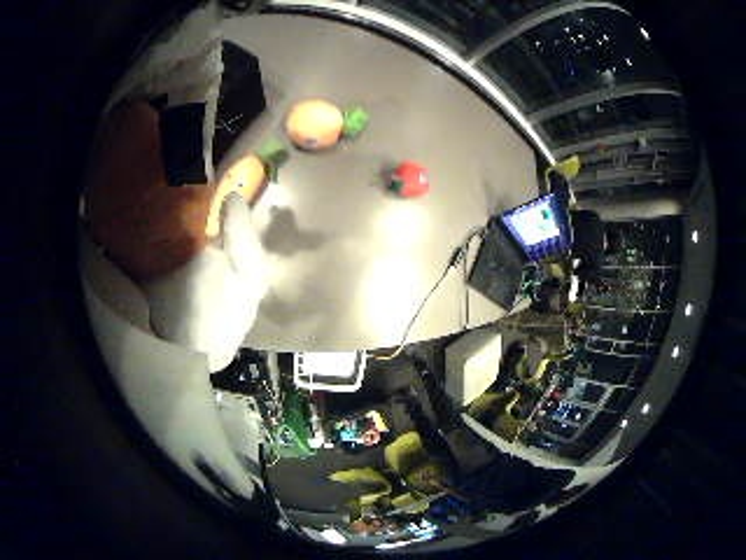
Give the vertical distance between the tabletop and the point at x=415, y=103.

Its height is 0.0 cm.

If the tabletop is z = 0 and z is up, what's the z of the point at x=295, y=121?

It's 6.7 cm up.

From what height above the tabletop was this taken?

It's 35.8 cm up.

